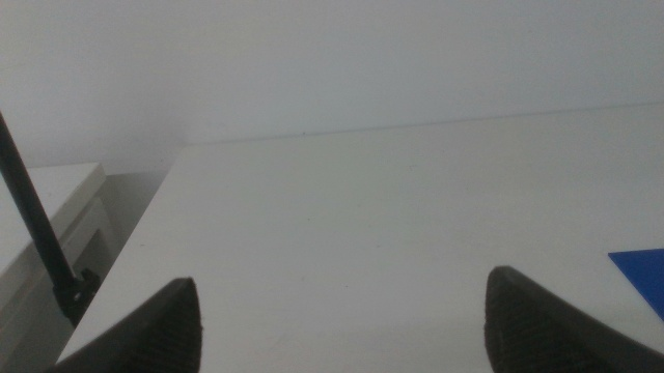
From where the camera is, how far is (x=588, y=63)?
593 mm

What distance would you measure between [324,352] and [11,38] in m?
0.551

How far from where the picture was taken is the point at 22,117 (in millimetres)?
623

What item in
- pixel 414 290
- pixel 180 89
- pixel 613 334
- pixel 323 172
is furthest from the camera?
pixel 180 89

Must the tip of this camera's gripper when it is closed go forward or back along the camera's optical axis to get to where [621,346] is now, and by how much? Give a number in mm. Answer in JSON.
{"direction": "back", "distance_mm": 40}

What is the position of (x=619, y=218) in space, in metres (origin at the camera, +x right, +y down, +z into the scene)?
(0.246, 0.025, 0.411)

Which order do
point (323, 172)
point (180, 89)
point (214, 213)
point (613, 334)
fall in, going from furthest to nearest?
point (180, 89)
point (323, 172)
point (214, 213)
point (613, 334)

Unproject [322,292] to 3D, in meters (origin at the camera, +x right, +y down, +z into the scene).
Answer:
(-0.012, 0.081, 0.366)

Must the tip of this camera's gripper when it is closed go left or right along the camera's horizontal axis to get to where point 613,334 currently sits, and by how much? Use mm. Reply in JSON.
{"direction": "right", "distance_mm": 46}

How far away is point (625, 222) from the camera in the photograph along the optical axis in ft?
1.331

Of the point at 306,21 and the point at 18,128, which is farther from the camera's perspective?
the point at 18,128

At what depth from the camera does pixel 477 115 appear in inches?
24.63

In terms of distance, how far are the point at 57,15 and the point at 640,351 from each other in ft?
2.160

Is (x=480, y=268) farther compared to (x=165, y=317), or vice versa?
(x=480, y=268)

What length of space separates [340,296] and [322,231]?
92 mm

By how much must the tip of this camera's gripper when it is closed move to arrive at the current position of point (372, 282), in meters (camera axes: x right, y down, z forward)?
(0.025, 0.045, 0.251)

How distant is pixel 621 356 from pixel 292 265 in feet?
1.103

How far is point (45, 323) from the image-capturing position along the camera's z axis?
46.3 centimetres

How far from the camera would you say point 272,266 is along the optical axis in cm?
40.0

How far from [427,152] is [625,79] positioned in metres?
0.279

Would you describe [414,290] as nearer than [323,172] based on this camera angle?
Yes

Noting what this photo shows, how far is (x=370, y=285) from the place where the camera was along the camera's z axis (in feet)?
1.207

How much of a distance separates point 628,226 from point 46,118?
2.236ft

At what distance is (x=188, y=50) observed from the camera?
0.581 meters

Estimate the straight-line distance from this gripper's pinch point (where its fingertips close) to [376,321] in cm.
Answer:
22.7

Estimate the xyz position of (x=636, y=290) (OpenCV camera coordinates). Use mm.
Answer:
(213, 72, 335)

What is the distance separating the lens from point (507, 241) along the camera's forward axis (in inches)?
15.68
